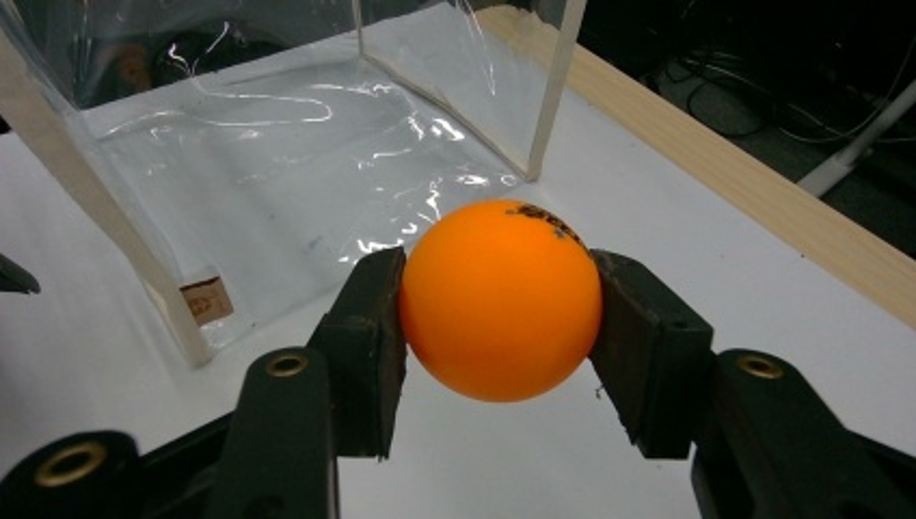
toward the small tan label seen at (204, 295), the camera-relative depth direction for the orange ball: farther
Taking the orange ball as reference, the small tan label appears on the left side in the photo.
